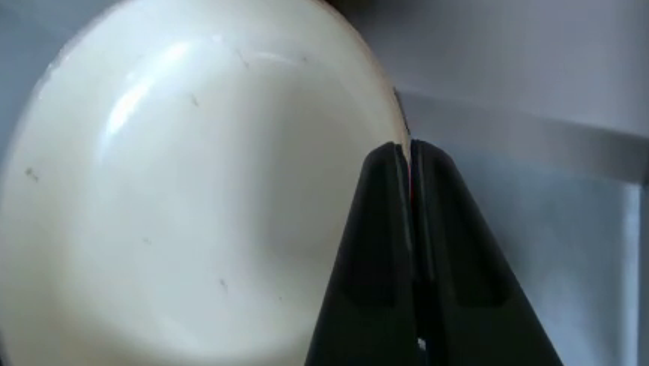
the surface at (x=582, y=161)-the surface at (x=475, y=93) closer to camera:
The surface at (x=475, y=93)
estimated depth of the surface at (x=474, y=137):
75.9 centimetres
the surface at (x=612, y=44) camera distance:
46.1 centimetres
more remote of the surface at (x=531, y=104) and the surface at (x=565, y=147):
The surface at (x=565, y=147)
